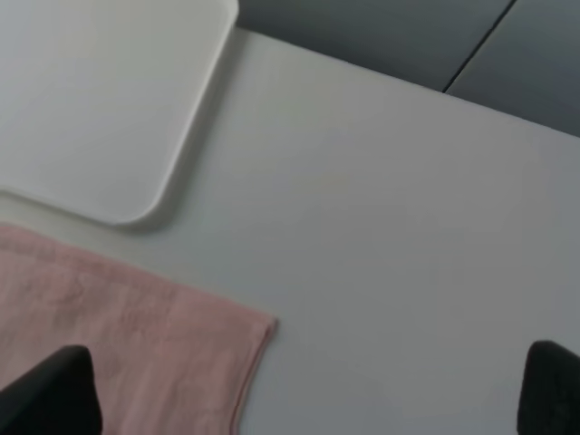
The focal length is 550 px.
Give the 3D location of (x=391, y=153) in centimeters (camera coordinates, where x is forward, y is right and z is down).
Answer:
(51.5, 9.1, -6.2)

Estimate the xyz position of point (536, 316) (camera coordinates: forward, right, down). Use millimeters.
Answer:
(495, 216, 86)

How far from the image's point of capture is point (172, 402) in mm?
419

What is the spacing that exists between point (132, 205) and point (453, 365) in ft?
0.989

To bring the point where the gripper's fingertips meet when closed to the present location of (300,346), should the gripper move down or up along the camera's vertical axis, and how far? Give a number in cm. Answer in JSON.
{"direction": "down", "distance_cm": 7.4}

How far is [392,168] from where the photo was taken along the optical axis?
1.678 feet

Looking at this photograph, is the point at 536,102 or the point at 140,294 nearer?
the point at 140,294

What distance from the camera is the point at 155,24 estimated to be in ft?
1.682

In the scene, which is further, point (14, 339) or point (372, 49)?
point (372, 49)

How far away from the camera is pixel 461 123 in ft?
1.768

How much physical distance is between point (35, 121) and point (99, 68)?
0.072 metres

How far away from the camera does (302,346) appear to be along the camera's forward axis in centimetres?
45.2

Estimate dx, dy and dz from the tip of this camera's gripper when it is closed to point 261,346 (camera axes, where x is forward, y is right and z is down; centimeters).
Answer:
(32.2, -2.8, 7.2)

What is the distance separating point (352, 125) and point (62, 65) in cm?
26.3

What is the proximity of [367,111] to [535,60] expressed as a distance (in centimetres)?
17.7

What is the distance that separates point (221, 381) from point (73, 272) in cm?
14.3

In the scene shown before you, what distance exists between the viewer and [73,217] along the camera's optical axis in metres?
0.450

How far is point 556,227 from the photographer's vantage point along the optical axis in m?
0.523

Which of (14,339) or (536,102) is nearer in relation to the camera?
(14,339)

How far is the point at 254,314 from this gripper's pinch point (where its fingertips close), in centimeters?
33.3

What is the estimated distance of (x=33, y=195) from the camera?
44.7 centimetres

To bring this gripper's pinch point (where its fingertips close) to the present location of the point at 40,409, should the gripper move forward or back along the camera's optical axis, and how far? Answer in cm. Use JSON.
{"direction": "back", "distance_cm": 2.7}

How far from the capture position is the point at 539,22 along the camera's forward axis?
0.505m

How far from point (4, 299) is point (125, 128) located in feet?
0.552

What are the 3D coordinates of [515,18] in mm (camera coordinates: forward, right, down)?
(508, 202, -183)
